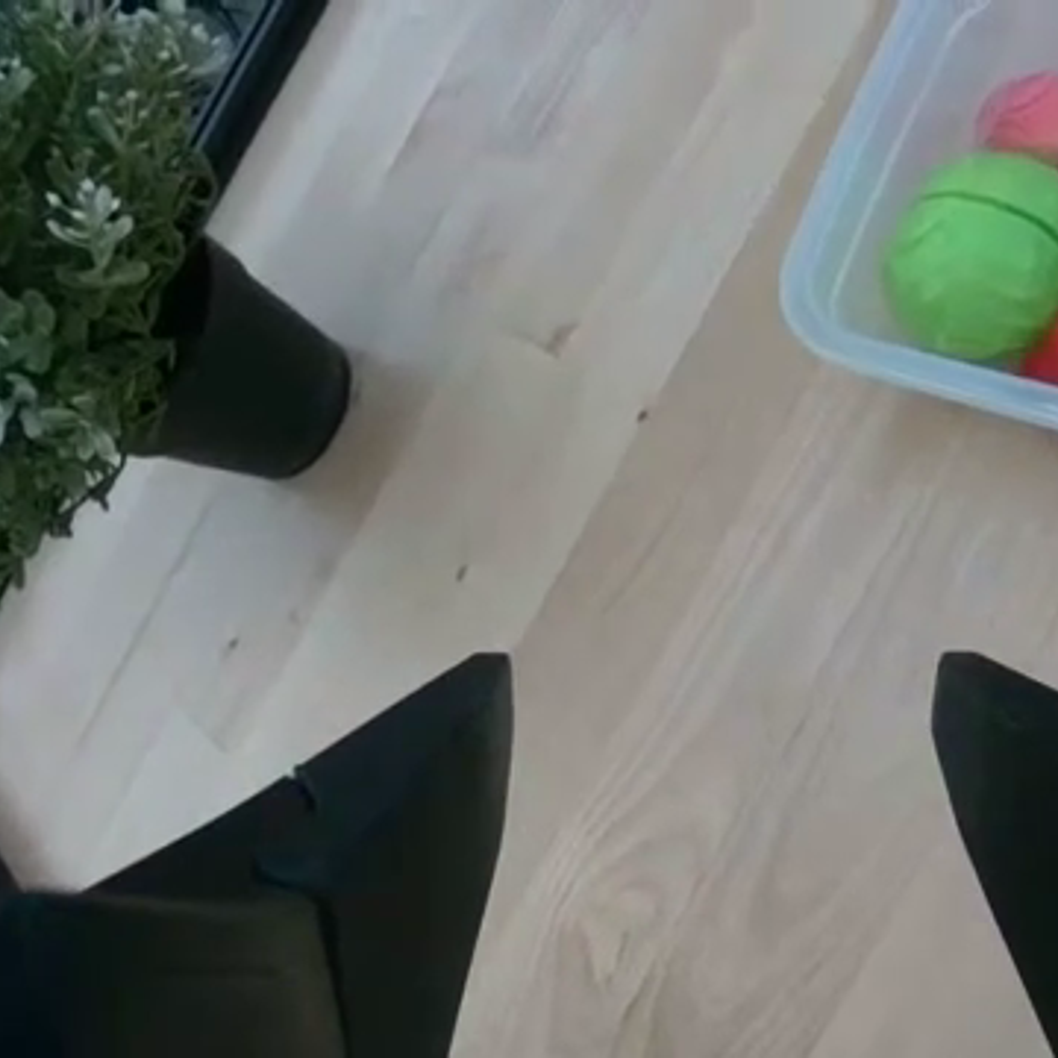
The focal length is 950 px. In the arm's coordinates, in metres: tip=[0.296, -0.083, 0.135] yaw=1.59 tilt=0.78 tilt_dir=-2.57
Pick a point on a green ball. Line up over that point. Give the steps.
Green ball: pixel (994, 248)
Where the gripper would land: (966, 772)
Gap right in the picture ≈ 0.025 m
Gap up in the picture ≈ 0.118 m
Picture right, in the arm's axes = (cos(yaw), sin(yaw)) = (cos(1.59), sin(1.59)) = (-0.019, 1.000)
Picture up, in the arm's axes = (-sin(yaw), cos(yaw)) = (-1.000, -0.019)
Move = gap right × picture right + gap up × picture up = 0.025 × (-0.019, 1.000) + 0.118 × (-1.000, -0.019) = (-0.118, 0.023) m
New position = tip + move = (0.296, -0.083) + (-0.118, 0.023) = (0.178, -0.060) m
Length of the move = √((-0.118)² + 0.023²) = 0.120 m
Lined up to begin with (within 0.02 m)? 0.120 ≥ 0.02, so no
